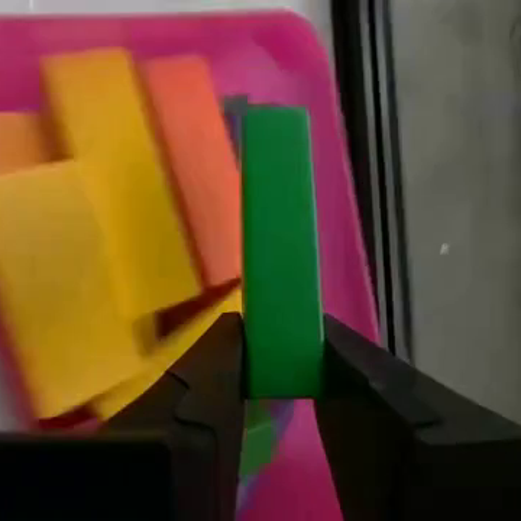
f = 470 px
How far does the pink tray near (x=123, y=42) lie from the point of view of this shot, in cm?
13 cm

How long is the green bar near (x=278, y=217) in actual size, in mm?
58 mm

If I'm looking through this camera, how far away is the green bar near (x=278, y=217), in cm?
9 cm

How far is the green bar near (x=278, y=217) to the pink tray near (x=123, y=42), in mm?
77 mm

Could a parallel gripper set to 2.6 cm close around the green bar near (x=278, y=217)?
yep

